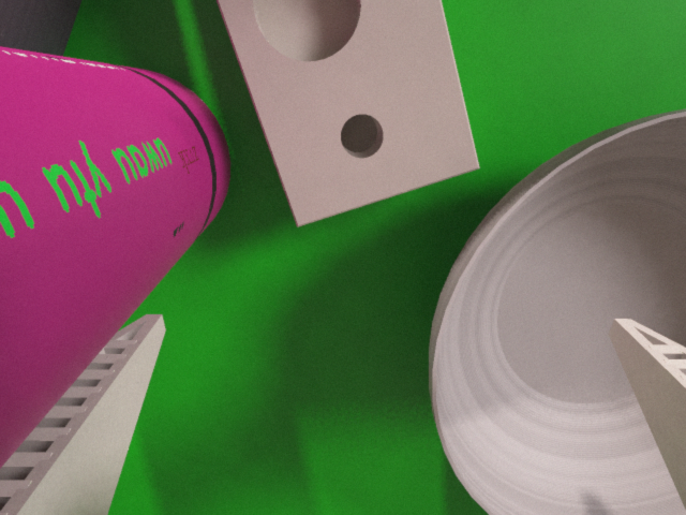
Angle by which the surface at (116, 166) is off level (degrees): 90
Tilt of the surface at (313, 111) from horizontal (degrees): 0
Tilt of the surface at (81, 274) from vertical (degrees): 0
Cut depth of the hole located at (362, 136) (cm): 1.4
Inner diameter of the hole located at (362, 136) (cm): 1.1
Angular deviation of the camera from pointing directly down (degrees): 18
